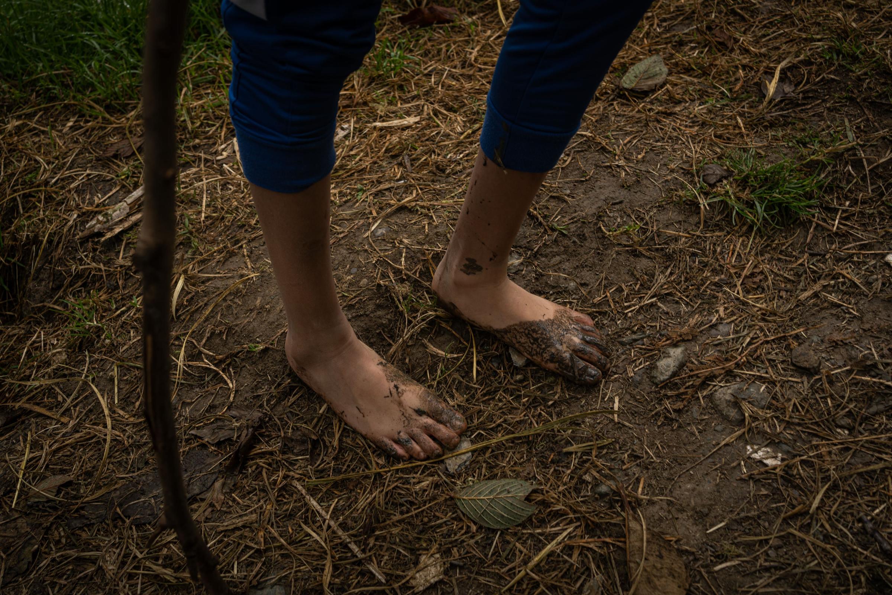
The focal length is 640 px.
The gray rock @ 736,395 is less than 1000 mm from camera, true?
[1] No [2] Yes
[2] Yes
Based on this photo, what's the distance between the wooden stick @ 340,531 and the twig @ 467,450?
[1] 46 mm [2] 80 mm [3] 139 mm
[3] 139 mm
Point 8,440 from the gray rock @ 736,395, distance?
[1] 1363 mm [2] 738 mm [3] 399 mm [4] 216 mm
[2] 738 mm
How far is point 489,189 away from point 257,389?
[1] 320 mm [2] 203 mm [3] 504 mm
[1] 320 mm
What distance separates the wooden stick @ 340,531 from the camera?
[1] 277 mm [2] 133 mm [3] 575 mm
[3] 575 mm
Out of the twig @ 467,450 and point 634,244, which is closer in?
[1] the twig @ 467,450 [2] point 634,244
[1] the twig @ 467,450
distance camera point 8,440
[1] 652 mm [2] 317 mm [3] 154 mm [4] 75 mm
[1] 652 mm
